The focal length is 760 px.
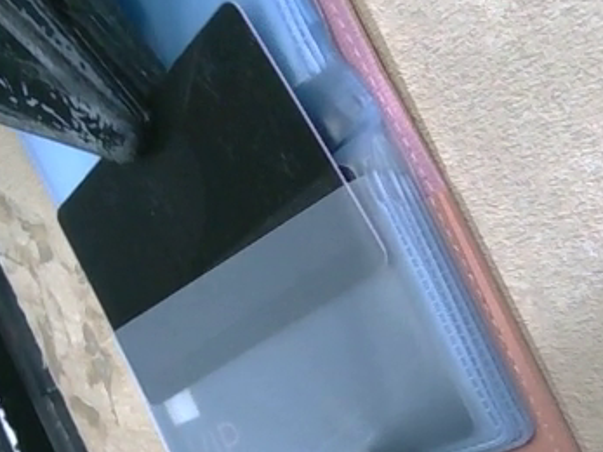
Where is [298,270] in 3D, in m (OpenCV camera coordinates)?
(0.000, 0.009, 0.148)

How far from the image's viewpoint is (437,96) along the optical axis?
0.434 feet

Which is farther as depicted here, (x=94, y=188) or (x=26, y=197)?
(x=26, y=197)

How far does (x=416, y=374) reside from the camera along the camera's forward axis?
13.6 centimetres

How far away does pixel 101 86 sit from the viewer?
150 mm

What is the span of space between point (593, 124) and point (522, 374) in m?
0.046

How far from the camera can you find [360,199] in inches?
5.33

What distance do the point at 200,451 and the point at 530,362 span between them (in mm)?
87

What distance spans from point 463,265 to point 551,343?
0.069 ft

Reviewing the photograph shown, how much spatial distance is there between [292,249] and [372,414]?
3.6 centimetres

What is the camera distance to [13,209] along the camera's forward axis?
234 mm

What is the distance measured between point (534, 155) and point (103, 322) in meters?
0.138

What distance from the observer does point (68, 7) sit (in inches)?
5.77

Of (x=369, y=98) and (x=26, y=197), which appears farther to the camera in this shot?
(x=26, y=197)

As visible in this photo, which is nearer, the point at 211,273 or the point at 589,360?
the point at 589,360

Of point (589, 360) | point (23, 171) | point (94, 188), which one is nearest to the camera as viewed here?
point (589, 360)

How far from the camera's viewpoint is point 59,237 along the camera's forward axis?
0.723 feet

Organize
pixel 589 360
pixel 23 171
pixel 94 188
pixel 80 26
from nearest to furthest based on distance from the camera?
pixel 589 360
pixel 80 26
pixel 94 188
pixel 23 171

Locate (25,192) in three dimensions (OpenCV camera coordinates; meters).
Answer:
(-0.077, -0.009, 0.227)

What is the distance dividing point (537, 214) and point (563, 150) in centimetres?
1.2

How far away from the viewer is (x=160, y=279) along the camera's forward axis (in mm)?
174

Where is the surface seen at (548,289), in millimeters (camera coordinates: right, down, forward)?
(42, 11, 125)

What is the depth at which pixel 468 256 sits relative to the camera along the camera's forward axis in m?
0.132
